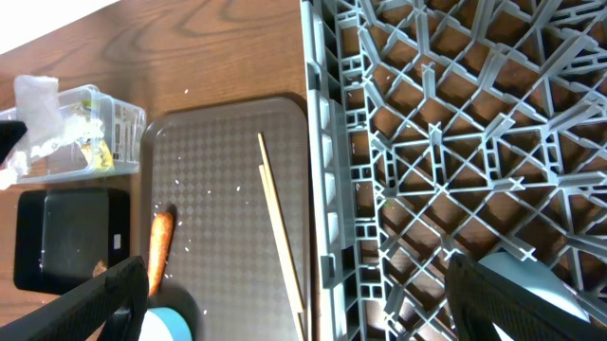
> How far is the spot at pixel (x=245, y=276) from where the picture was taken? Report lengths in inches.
roughly 16.8 inches
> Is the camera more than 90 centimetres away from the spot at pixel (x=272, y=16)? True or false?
false
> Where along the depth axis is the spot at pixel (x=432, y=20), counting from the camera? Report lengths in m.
roughly 0.342 metres
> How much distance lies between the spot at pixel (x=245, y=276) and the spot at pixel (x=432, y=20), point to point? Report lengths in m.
roughly 0.397 metres
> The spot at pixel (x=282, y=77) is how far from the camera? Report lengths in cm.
roughly 43.2 centimetres
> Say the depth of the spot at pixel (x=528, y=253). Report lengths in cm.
roughly 24.2 centimetres
